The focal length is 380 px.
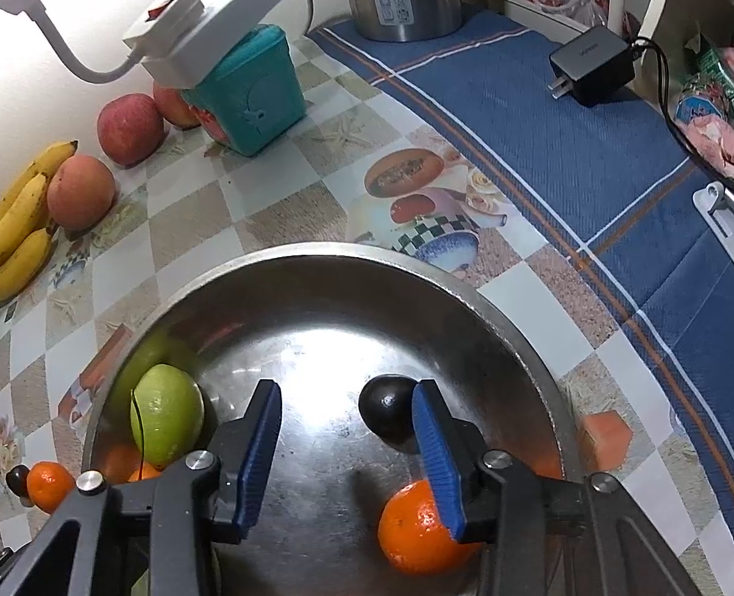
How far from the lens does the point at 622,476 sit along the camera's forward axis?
13.0 centimetres

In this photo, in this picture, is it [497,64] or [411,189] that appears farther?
[497,64]

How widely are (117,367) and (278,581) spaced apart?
0.140 m

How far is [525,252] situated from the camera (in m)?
0.191

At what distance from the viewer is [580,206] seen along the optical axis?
0.198 metres

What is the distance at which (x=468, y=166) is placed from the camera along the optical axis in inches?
8.80

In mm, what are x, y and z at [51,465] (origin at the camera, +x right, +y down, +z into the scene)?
(-201, 110, 158)

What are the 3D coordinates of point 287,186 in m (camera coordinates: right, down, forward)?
(-0.055, -0.078, 0.247)

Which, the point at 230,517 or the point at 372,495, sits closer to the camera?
the point at 230,517

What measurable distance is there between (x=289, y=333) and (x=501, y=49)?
13.09 inches

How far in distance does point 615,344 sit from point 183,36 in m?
0.300

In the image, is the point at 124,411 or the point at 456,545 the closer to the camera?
the point at 456,545

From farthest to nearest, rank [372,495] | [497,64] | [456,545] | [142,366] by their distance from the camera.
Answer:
1. [497,64]
2. [142,366]
3. [372,495]
4. [456,545]

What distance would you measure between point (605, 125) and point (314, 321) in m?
0.263

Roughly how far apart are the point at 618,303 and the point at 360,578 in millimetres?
187

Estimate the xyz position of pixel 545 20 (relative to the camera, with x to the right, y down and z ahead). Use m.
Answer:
(0.227, -0.338, 0.326)

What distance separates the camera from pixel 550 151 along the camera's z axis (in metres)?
0.222

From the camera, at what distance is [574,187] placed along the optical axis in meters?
0.205

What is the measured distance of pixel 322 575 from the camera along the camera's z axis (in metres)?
0.137

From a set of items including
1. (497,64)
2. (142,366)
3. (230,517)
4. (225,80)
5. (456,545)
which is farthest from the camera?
(497,64)

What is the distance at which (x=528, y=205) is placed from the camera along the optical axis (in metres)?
0.205

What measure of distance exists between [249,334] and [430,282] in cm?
10.0

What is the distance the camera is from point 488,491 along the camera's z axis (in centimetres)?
7.3
